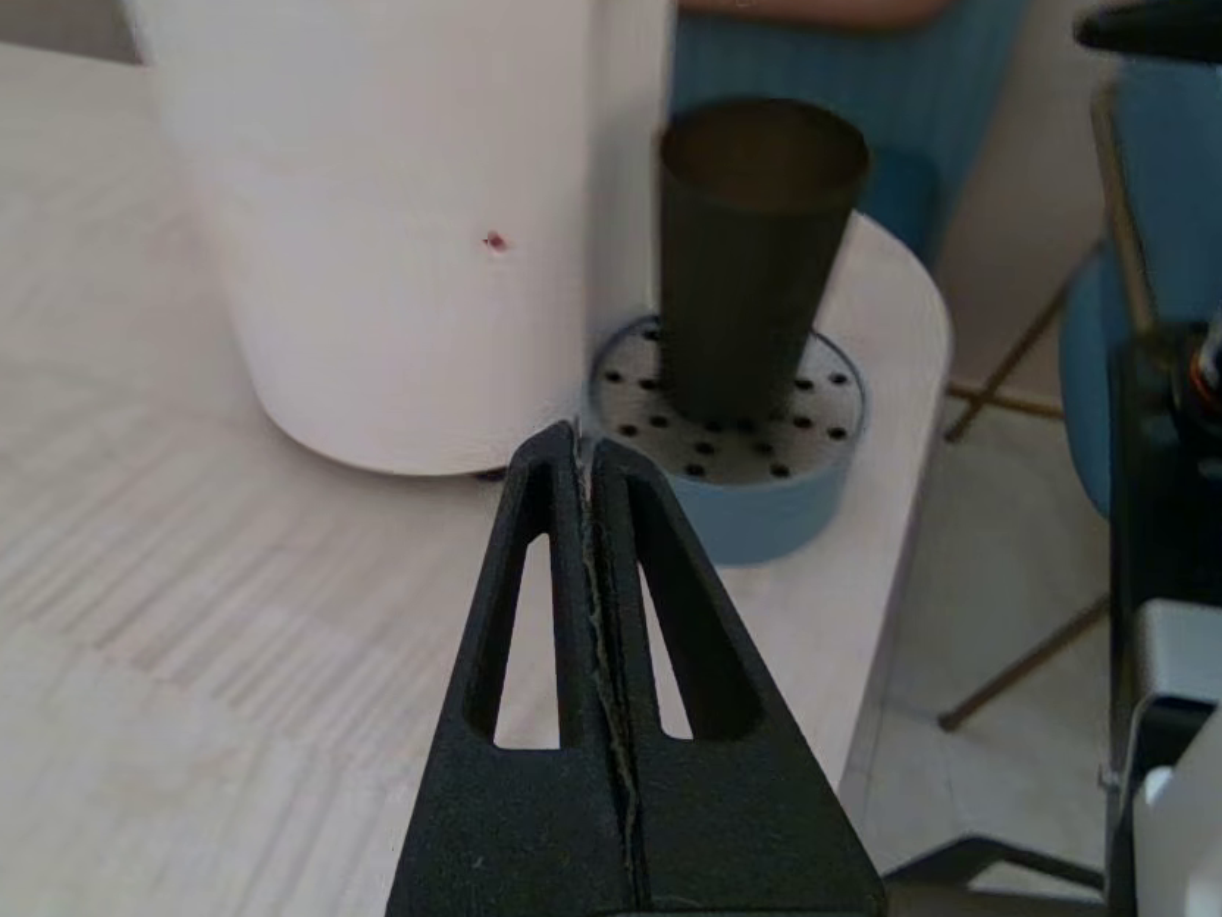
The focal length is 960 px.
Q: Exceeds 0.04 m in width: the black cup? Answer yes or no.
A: yes
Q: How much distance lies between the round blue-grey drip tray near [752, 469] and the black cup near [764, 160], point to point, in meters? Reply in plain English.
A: 0.121 m
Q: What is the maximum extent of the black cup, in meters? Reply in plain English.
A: 0.123 m, roughly.
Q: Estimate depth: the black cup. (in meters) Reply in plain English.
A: About 0.372 m.
